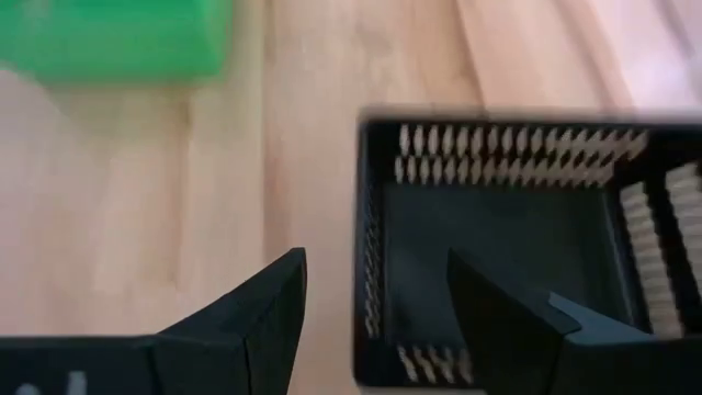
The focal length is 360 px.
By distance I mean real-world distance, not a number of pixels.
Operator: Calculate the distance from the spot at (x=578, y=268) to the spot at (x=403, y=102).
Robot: about 0.136 metres
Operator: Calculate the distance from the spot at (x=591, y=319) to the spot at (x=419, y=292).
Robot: about 0.121 metres
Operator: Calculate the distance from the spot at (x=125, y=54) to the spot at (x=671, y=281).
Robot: about 0.307 metres
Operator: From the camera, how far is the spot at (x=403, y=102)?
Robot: about 0.224 metres
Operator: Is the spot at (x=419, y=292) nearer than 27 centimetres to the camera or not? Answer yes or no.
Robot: yes
